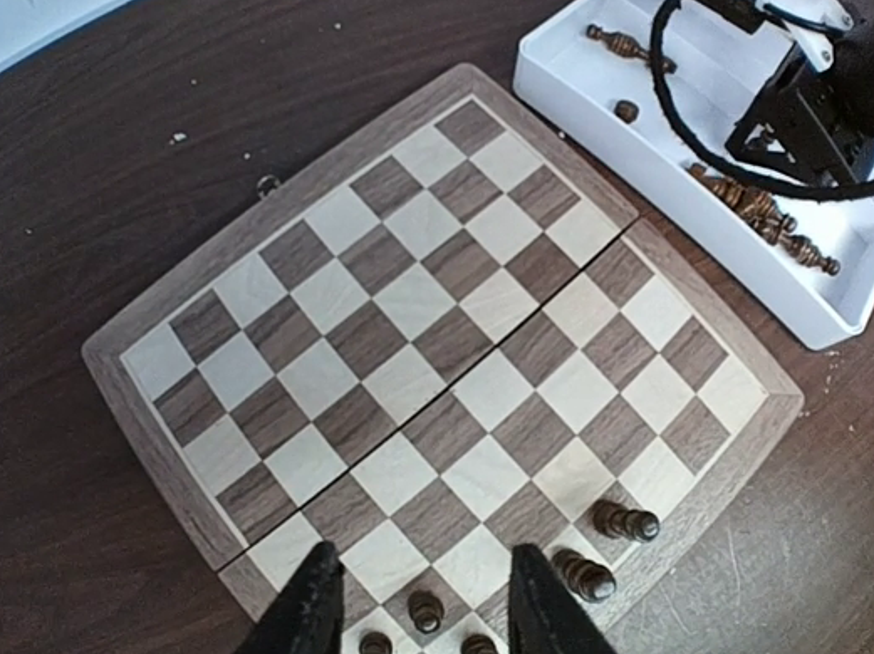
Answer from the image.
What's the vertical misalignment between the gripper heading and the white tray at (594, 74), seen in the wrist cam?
The white tray is 0.065 meters up.
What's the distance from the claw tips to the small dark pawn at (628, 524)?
The fingertips are 0.150 meters from the small dark pawn at (628, 524).
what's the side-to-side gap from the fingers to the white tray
Should be 0.115 meters to the right.
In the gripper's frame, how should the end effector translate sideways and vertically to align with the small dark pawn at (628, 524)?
The in-plane displacement from the gripper axis to the small dark pawn at (628, 524) amounts to 0.083 meters to the right and 0.092 meters down.
